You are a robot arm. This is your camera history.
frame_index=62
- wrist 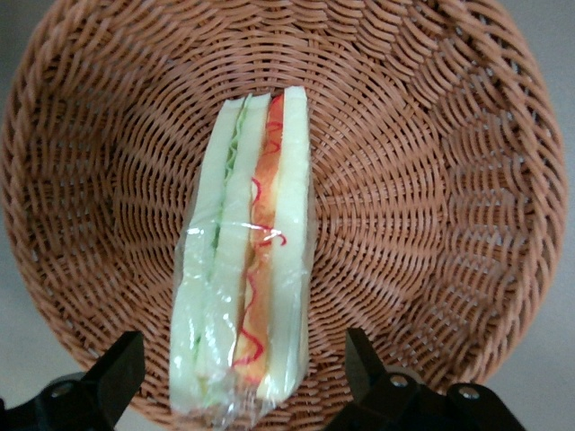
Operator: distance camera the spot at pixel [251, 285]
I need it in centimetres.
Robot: Maybe 13.5 cm.
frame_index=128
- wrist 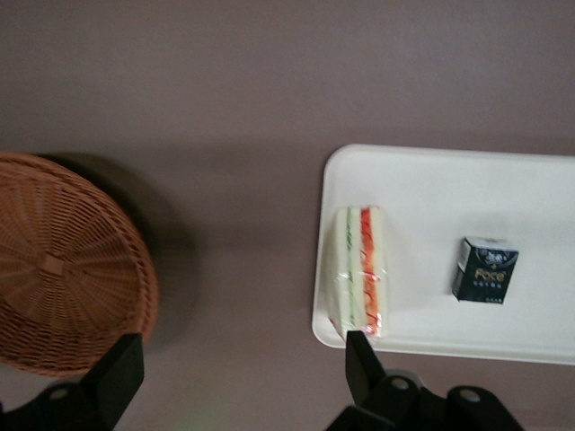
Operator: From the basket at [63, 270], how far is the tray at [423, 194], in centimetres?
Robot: approx 45.1 cm
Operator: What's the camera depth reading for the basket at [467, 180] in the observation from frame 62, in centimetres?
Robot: Estimated at 19.2 cm.
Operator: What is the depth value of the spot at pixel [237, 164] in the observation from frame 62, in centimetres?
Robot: Depth: 16.3 cm.
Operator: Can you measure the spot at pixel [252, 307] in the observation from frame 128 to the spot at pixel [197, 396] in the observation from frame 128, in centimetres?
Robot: I'd say 18.4 cm.
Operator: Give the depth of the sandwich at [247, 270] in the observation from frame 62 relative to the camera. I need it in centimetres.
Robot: 13.8 cm or so.
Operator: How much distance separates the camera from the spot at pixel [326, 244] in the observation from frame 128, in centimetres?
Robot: Close to 42.0 cm.
